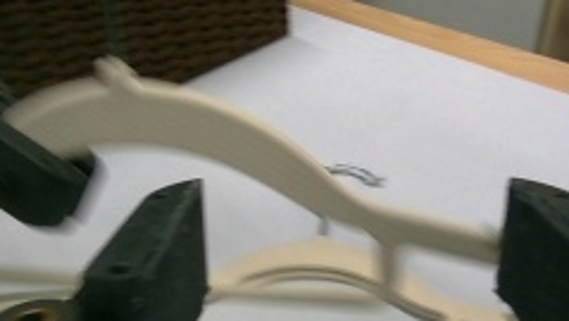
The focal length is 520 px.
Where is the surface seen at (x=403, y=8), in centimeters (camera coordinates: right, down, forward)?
(38.9, -49.5, 168.7)

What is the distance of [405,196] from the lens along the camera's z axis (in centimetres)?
34.4

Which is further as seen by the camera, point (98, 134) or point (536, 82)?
point (536, 82)

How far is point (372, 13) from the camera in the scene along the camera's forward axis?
639 mm

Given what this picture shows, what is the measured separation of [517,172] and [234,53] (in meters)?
0.295

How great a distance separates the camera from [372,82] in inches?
18.64

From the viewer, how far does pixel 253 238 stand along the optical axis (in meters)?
0.325

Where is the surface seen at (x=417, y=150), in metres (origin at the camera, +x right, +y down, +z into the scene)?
(0.100, -0.007, 0.384)

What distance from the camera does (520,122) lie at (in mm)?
402

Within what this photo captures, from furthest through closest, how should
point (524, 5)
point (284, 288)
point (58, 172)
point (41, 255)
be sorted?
point (524, 5)
point (41, 255)
point (284, 288)
point (58, 172)

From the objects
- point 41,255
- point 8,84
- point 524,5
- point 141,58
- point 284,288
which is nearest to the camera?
point 284,288

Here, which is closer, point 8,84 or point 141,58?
point 8,84

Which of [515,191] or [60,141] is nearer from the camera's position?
[515,191]

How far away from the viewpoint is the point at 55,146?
171mm

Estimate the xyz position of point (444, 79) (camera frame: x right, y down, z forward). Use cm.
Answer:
(14.5, -7.3, 46.5)

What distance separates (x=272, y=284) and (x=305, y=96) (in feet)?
0.701

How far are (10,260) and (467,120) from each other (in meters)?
0.343

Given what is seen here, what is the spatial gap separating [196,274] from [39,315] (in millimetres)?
34

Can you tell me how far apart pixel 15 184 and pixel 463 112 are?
0.350 meters

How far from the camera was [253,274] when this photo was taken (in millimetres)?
299

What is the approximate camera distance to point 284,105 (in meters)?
0.453

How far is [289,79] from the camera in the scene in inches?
19.26

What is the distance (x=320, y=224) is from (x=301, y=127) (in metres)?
0.116
